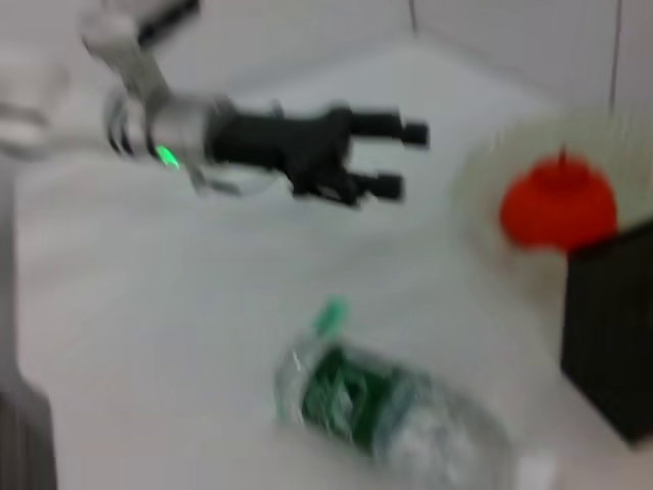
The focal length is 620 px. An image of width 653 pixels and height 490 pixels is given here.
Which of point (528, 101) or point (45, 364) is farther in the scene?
point (528, 101)

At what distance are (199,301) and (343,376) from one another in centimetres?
20.8

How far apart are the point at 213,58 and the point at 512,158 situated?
1.580ft

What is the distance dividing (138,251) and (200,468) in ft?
0.88

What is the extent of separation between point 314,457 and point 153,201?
387 millimetres

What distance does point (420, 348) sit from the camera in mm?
447

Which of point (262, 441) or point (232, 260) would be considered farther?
point (232, 260)

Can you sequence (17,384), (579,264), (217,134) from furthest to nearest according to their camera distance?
(17,384) → (217,134) → (579,264)

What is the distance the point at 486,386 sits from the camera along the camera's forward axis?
16.20 inches

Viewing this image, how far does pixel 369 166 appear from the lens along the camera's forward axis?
653mm

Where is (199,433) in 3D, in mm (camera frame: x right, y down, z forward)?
(-92, 128, 427)

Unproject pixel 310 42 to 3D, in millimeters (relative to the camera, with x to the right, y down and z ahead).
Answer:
(-32, -292, 890)

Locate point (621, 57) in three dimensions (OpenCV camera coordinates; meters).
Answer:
(0.266, -0.174, 0.575)

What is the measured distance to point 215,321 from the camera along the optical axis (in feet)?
1.68

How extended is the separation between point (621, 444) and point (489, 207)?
0.730 ft

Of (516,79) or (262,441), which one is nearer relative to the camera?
(262,441)

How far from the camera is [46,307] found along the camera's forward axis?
56.9cm

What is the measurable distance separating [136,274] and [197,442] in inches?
8.45

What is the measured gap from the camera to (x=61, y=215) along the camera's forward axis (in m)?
0.69

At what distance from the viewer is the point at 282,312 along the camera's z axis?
0.50 meters

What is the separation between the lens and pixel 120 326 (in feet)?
1.74

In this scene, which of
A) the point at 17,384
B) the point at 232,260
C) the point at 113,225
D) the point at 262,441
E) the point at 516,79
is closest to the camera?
the point at 262,441

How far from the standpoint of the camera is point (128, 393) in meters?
0.47
